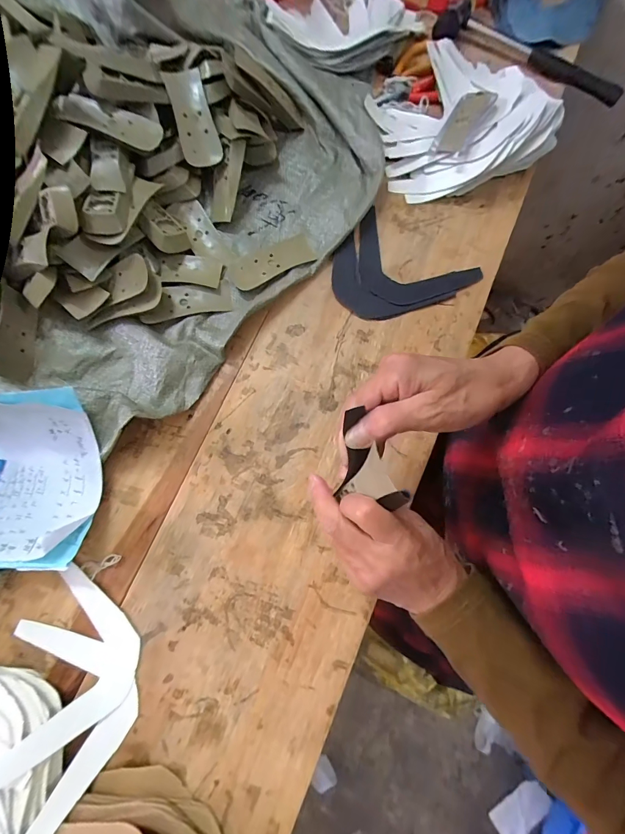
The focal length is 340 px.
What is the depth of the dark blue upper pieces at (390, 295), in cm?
42.3
